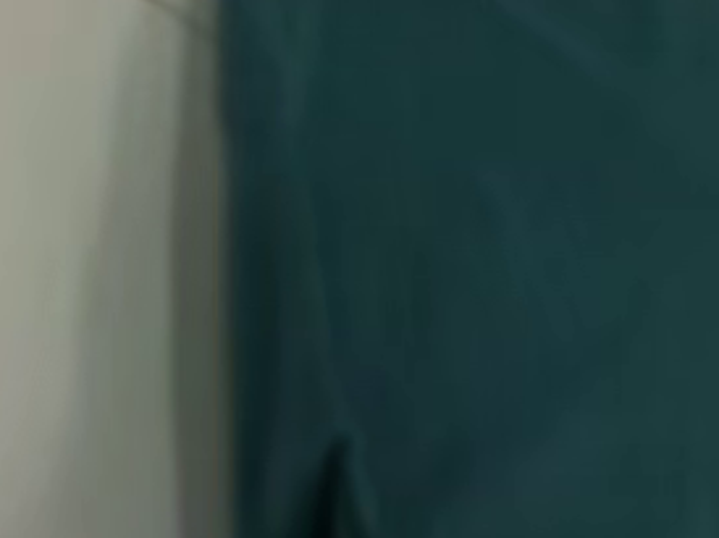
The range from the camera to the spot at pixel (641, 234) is 41 cm.
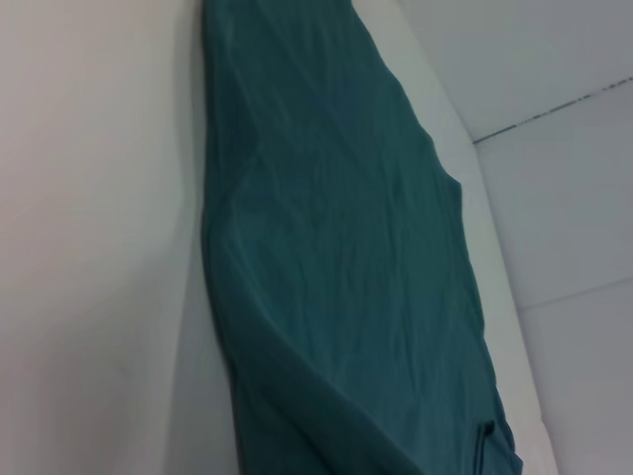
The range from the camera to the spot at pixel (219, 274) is 27 cm.
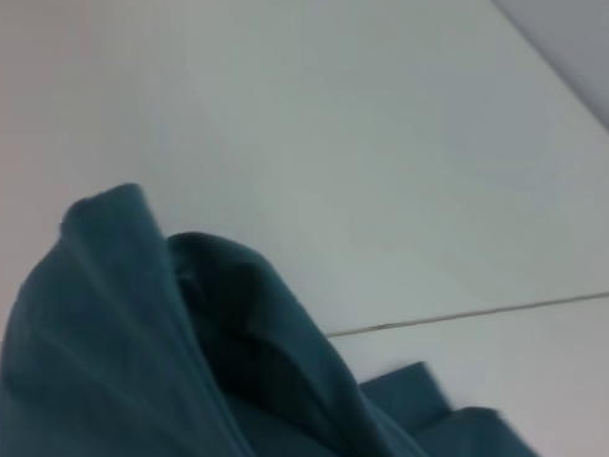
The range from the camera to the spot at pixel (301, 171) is 61 cm.
